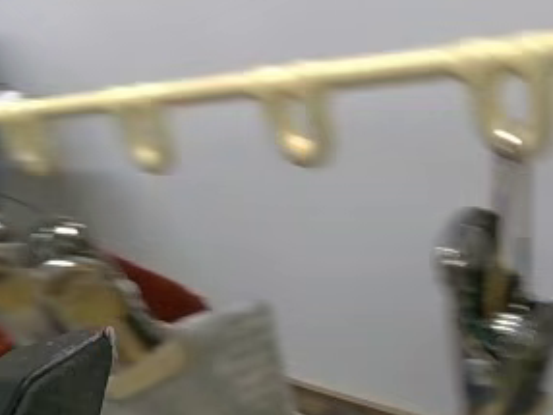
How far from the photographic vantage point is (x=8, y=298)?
0.199 meters

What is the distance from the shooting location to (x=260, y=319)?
24.4cm

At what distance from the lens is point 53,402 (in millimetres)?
82

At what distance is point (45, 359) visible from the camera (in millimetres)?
85

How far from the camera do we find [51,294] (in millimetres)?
199

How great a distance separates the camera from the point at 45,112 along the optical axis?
0.187 metres

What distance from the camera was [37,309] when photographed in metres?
0.202
